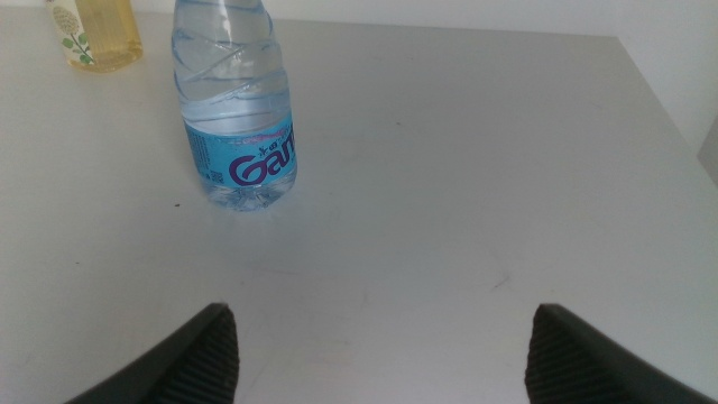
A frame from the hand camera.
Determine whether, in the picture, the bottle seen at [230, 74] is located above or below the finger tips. above
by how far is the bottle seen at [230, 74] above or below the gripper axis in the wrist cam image up 4.0 centimetres
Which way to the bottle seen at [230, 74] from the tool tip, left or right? left
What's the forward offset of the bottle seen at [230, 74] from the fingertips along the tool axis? approximately 18.0 centimetres
